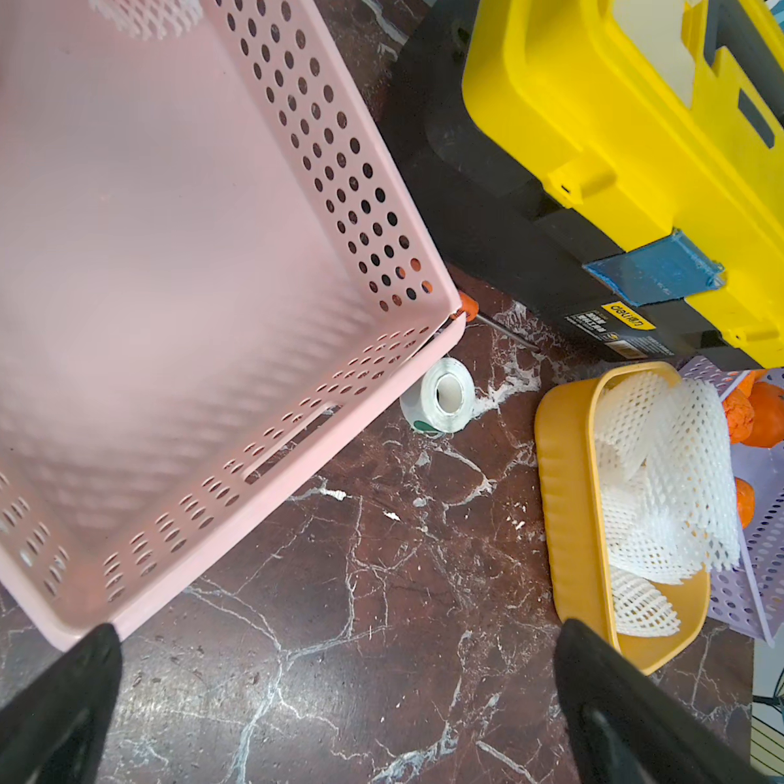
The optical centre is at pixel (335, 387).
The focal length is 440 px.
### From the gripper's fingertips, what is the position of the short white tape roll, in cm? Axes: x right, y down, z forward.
(7.4, -4.1, 23.4)

